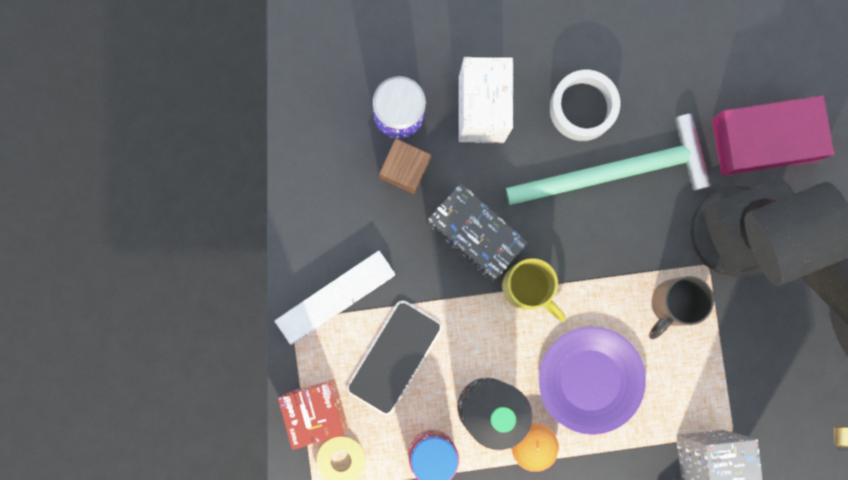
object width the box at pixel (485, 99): 0.07 meters
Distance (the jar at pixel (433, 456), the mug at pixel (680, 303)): 0.44 meters
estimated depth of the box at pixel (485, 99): 1.97 meters
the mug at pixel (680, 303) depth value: 2.11 meters
